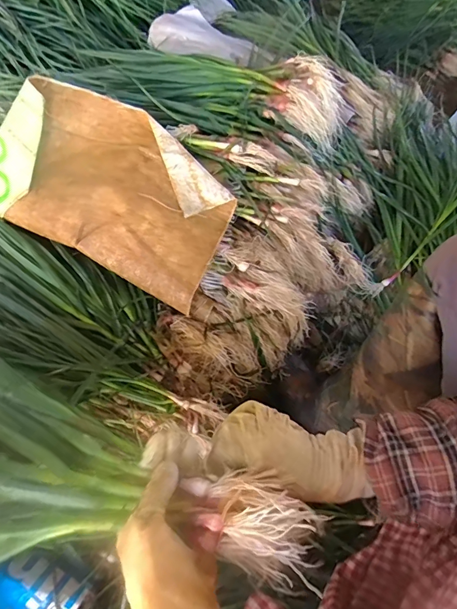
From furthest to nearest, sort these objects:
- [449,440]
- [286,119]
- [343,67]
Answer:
[343,67] > [286,119] > [449,440]

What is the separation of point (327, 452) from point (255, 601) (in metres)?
0.16

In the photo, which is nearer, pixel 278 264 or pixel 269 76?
pixel 278 264

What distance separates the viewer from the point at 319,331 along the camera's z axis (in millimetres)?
845

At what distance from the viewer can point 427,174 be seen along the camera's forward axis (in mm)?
781

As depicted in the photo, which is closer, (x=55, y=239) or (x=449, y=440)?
(x=449, y=440)

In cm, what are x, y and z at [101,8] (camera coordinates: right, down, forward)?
(-30.9, -72.5, 96.1)

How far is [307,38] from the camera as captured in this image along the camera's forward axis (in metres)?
0.89

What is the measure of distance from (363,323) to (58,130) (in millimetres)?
645

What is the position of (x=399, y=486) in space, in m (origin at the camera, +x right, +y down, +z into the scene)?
(0.151, 0.160, 0.356)

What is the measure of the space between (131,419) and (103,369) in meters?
0.08

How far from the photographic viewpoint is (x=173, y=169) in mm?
627

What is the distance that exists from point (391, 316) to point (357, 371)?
10.1 centimetres

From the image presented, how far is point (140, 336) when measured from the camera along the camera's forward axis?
60.7cm

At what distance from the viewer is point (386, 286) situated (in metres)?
0.72

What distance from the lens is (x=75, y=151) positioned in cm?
66.0

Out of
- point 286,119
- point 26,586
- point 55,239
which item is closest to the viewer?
point 26,586

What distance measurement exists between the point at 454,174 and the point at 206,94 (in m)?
0.51

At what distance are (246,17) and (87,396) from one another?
99.0 centimetres

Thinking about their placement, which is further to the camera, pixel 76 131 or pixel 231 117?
pixel 231 117

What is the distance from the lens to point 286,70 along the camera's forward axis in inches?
29.00

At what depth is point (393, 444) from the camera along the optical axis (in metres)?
0.36

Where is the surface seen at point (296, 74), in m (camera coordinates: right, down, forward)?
(0.128, -0.432, 0.732)
